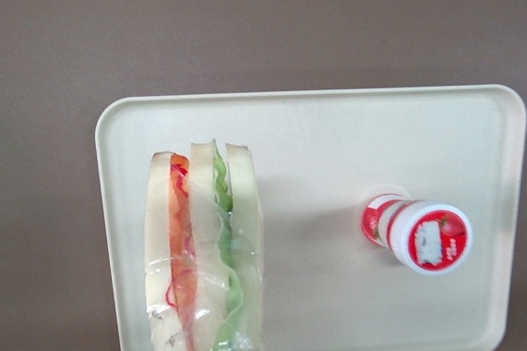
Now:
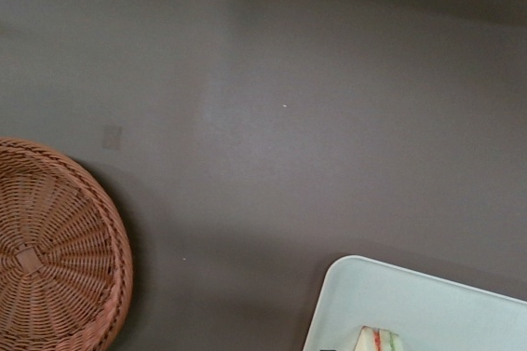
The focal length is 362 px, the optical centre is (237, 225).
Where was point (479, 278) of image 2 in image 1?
[302, 81]
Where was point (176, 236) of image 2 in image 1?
out of view
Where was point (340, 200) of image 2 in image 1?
[80, 28]
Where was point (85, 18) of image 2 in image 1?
out of view
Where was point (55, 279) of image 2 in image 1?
out of view
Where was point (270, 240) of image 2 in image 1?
[8, 119]
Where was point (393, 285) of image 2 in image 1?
[196, 126]
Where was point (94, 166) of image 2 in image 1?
out of view
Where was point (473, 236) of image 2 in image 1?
[275, 24]
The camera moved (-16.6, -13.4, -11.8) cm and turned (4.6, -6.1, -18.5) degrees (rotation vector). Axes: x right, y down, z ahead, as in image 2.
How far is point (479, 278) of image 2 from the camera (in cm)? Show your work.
Same point in image 1: (302, 81)
Lens distortion: small
Without the rotation = (302, 81) rotated by (-4.6, 6.1, 18.5) degrees = (378, 143)
Disparity in y = 143 - 278 = -135 px
Pixels from centre = 143 - 225 = -82 px
Depth = (focal length · move down - pixels from centre · move ahead) / disparity = (362 · (-13.4) - (-82) · (-11.8)) / (-135) = (-4850.8 - 967.6) / (-135) = -5818.4 / (-135) = 43.1 cm
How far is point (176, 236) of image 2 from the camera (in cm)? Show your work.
Same point in image 1: out of view, so can't triangulate
Depth ≈ 45.6 cm
